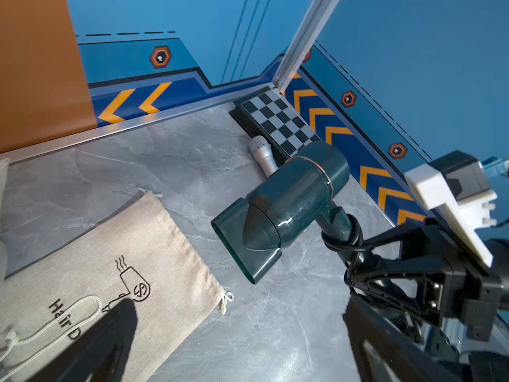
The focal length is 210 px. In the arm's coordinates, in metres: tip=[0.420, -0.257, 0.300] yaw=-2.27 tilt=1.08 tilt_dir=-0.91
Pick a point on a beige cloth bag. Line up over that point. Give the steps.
Beige cloth bag: at (135, 259)
Spot straight below the gripper: (172, 327)
Error right in the picture ≈ -0.073 m
Error up in the picture ≈ 0.085 m
Picture right, in the arm's axes = (cos(yaw), sin(yaw)) = (cos(-2.27), sin(-2.27)) = (-0.644, -0.765)
Picture up, in the arm's axes = (-sin(yaw), cos(yaw)) = (0.765, -0.644)
Move = error right × picture right + error up × picture up = -0.073 × (-0.644, -0.765) + 0.085 × (0.765, -0.644) = (0.112, 0.001) m
Goal = tip + move = (0.420, -0.257) + (0.112, 0.001) = (0.532, -0.256) m
Distance to move = √(0.112² + 0.001²) = 0.112 m
Already lined up (within 0.02 m)? 0.112 ≥ 0.02, so no
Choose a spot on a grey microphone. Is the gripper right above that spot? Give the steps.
Grey microphone: at (260, 147)
Spot straight below the gripper: (172, 327)
Error right in the picture ≈ 0.135 m
Error up in the picture ≈ 0.333 m
Picture right, in the arm's axes = (cos(yaw), sin(yaw)) = (cos(-2.27), sin(-2.27)) = (-0.644, -0.765)
Picture up, in the arm's axes = (-sin(yaw), cos(yaw)) = (0.765, -0.644)
Move = error right × picture right + error up × picture up = 0.135 × (-0.644, -0.765) + 0.333 × (0.765, -0.644) = (0.168, -0.318) m
Goal = tip + move = (0.420, -0.257) + (0.168, -0.318) = (0.588, -0.575) m
Distance to move = √(0.168² + (-0.318)²) = 0.360 m
Lined up (within 0.02 m)? 0.360 ≥ 0.02, so no
